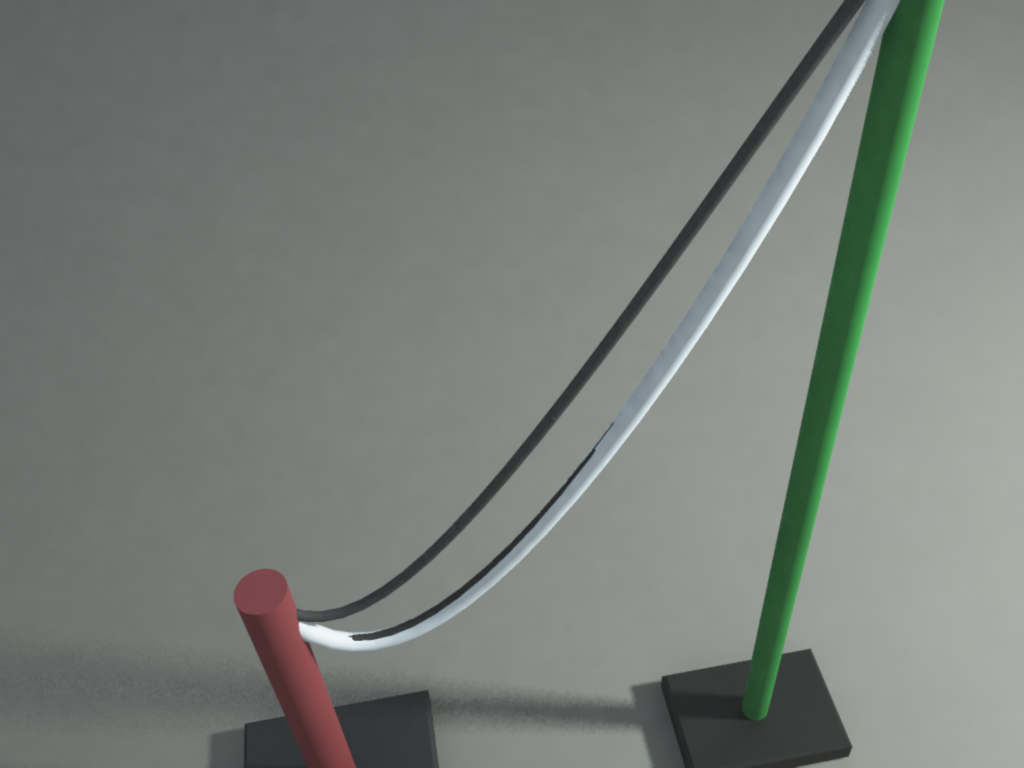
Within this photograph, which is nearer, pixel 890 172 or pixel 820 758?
pixel 890 172

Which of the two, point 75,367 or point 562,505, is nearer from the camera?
point 562,505

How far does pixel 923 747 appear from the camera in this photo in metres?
0.522

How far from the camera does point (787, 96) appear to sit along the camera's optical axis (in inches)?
10.72

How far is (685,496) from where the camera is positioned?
0.642m

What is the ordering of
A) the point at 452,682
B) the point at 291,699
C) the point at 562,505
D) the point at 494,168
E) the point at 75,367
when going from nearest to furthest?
the point at 562,505, the point at 291,699, the point at 452,682, the point at 75,367, the point at 494,168

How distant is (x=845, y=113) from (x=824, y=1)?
223mm

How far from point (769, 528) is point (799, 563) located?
0.200m

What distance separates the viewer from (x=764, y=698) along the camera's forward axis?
0.505 metres

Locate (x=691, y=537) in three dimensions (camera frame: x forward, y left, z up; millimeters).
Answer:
(620, -107, -92)

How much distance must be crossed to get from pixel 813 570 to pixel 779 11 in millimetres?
701

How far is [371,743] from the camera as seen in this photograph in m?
0.524

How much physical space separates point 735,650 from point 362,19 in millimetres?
827

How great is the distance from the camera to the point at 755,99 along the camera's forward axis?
0.963 metres

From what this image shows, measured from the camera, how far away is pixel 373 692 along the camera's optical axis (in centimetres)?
56.0

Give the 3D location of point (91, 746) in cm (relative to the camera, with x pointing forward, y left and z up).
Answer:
(54.8, 22.2, -19.2)

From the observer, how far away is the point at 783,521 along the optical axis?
0.412 m

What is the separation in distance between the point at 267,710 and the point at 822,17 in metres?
0.878

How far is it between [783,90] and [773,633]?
0.893 feet

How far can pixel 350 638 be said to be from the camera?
41.8 cm

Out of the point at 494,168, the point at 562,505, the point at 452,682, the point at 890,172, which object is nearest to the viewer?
the point at 890,172

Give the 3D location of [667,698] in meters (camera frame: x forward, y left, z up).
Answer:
(0.537, -0.081, -0.163)
